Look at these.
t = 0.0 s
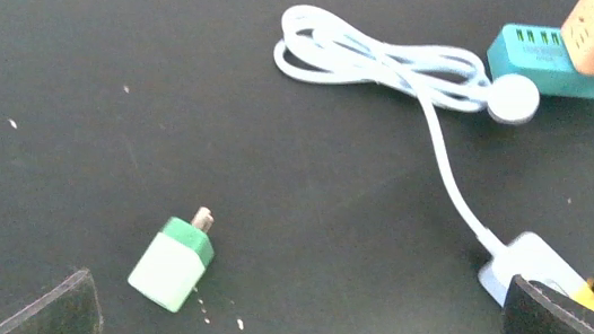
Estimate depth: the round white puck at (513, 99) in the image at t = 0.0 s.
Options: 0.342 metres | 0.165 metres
0.342 metres
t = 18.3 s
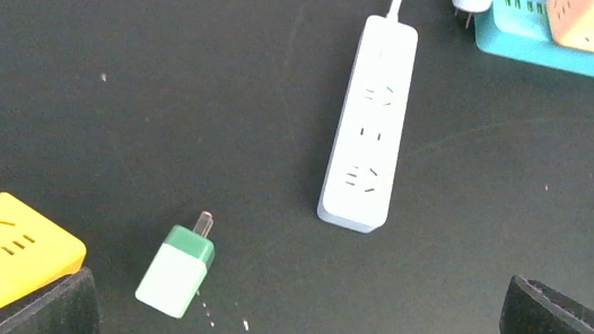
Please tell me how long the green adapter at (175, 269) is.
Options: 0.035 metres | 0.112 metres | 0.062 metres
0.062 metres
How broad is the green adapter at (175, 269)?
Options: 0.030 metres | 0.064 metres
0.030 metres
